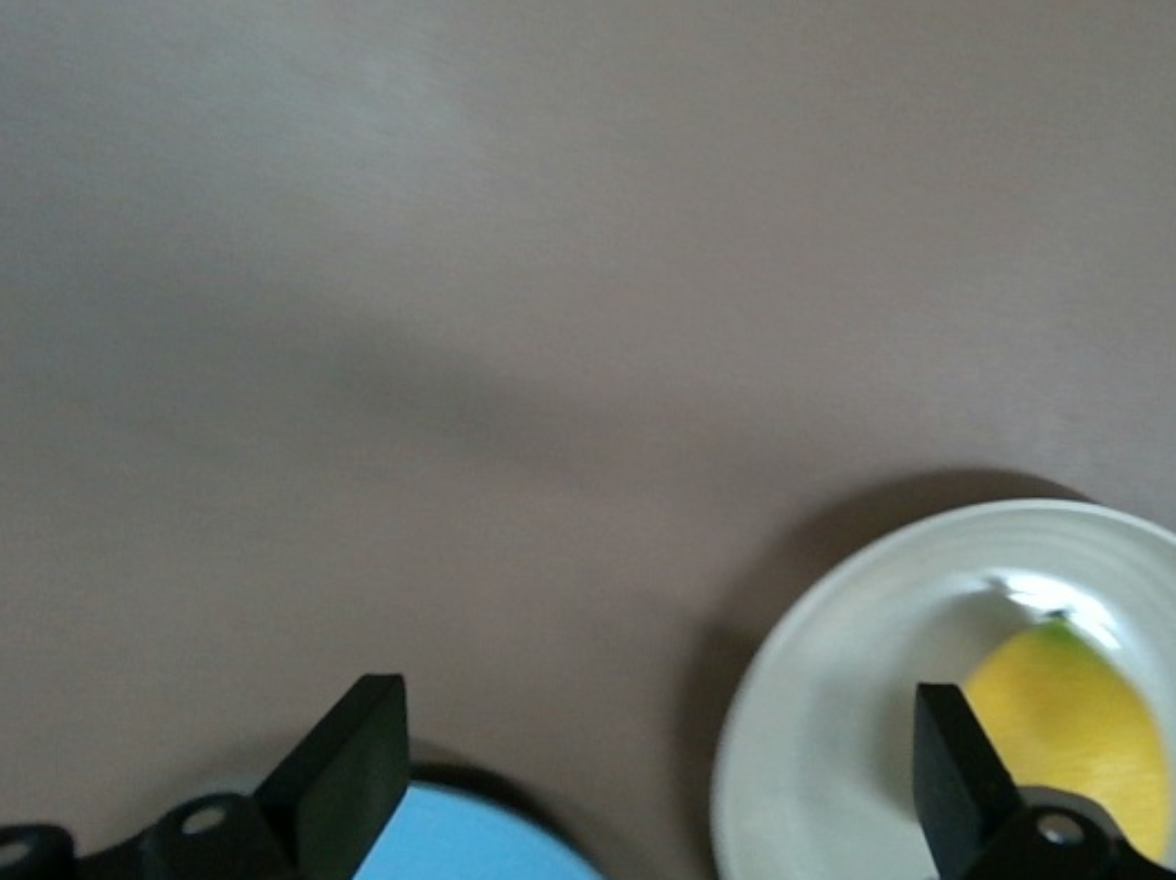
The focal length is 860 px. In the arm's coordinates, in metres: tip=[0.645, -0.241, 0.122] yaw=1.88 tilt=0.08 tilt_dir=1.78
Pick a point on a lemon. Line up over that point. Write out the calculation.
Lemon: pixel (1068, 723)
Where the gripper would land: (655, 549)
Error right in the picture ≈ 0.121 m
Error up in the picture ≈ -0.046 m
Picture right, in the arm's axes = (cos(yaw), sin(yaw)) = (cos(1.88), sin(1.88)) = (-0.304, 0.953)
Picture up, in the arm's axes = (-sin(yaw), cos(yaw)) = (-0.953, -0.304)
Move = error right * picture right + error up * picture up = 0.121 * (-0.304, 0.953) + (-0.046) * (-0.953, -0.304) = (0.007, 0.129) m
Goal = tip + move = (0.645, -0.241) + (0.007, 0.129) = (0.652, -0.112) m
Length of the move = sqrt(0.007^2 + 0.129^2) = 0.129 m
Lined up to begin with (within 0.02 m)? 0.129 >= 0.02, so no
